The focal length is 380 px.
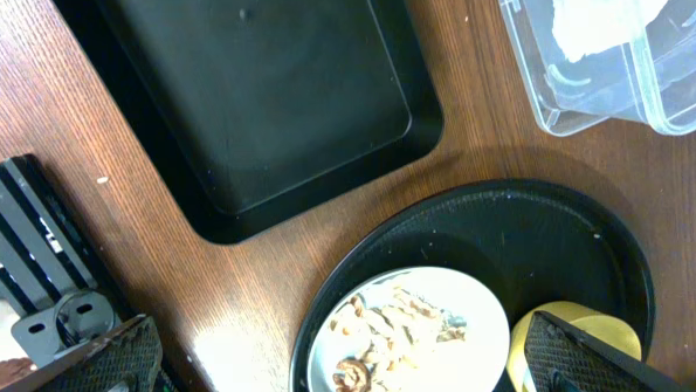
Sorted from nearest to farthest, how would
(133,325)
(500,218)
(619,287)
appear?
(133,325) < (500,218) < (619,287)

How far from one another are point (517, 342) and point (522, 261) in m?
0.079

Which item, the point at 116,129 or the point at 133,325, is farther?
the point at 116,129

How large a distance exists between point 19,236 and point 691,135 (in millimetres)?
559

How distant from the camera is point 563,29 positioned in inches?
10.80

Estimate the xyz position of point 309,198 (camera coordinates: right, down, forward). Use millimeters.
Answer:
(-29, 2, 288)

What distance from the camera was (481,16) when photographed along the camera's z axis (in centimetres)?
29.1

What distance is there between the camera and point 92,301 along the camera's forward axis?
10.50 inches

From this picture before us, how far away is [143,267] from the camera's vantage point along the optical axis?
0.965 ft

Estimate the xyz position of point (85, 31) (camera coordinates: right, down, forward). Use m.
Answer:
(-0.158, -0.100, 0.227)

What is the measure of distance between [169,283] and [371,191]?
17.9 cm

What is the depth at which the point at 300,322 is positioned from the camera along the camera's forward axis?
33.0 centimetres

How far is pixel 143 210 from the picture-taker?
28.3cm

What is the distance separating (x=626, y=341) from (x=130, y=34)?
0.462 meters

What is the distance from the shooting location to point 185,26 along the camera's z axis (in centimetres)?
25.8

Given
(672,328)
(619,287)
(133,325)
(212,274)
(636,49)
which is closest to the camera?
(133,325)

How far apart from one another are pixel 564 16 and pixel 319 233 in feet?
0.787

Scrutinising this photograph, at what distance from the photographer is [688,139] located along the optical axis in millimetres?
353

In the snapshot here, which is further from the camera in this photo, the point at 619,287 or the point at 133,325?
the point at 619,287

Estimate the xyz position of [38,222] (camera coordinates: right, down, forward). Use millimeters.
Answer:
(-212, 18, 255)

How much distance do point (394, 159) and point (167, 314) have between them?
22.2 centimetres

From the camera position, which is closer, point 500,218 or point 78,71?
point 78,71

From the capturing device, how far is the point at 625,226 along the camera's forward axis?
34.7cm
